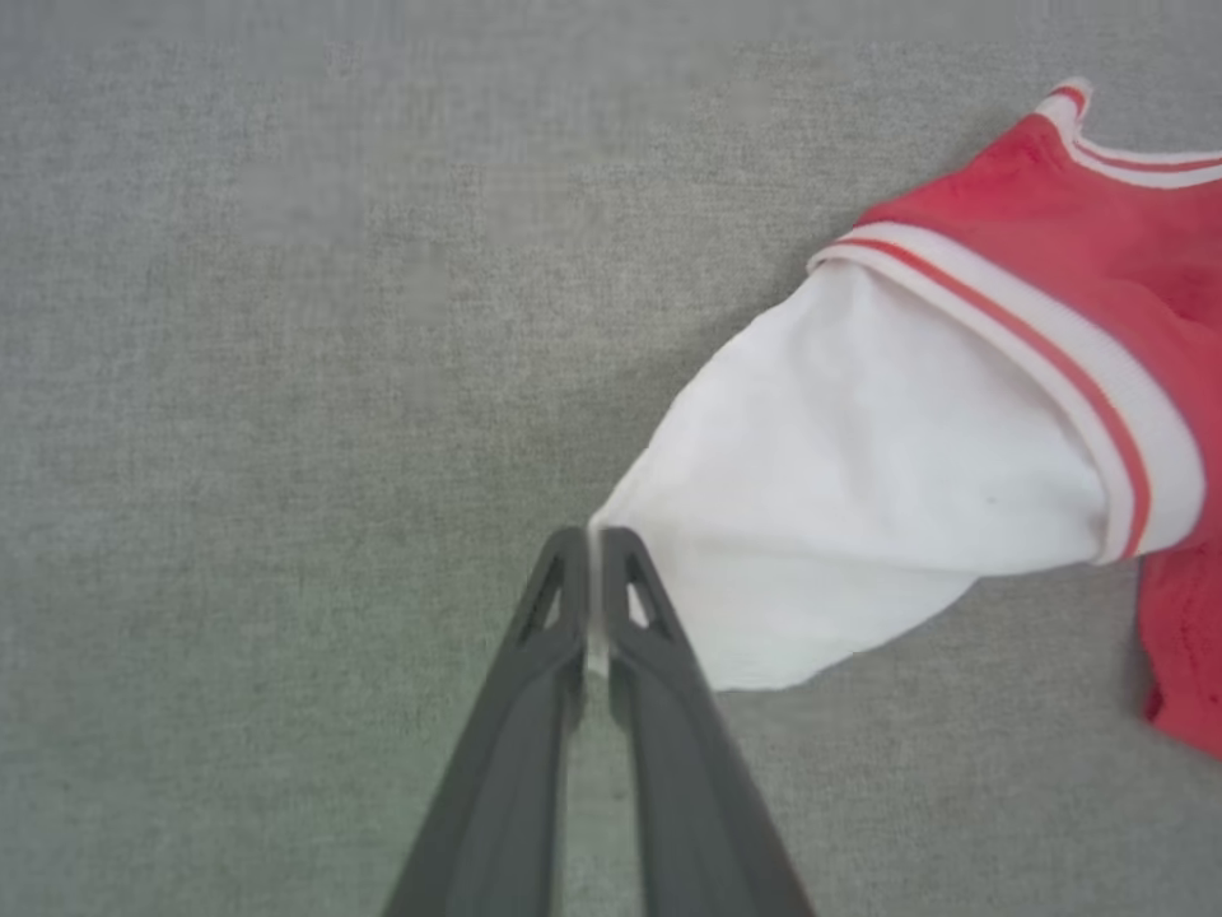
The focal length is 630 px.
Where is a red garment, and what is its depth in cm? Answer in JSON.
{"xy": [1194, 284], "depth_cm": 15.0}
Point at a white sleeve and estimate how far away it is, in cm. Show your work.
Position in the image: (859, 473)
Opposite edges: (731, 340), (934, 613)
Size in the image = sqrt((934 - 731)^2 + (613 - 340)^2) = 340 px
Real size ≈ 6.8 cm
Depth = focal length * real size / size in the image = 630 * 6.8 / 340 = 12.6 cm
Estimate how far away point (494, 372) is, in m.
0.15
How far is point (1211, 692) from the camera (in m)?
0.15
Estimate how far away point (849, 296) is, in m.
0.13
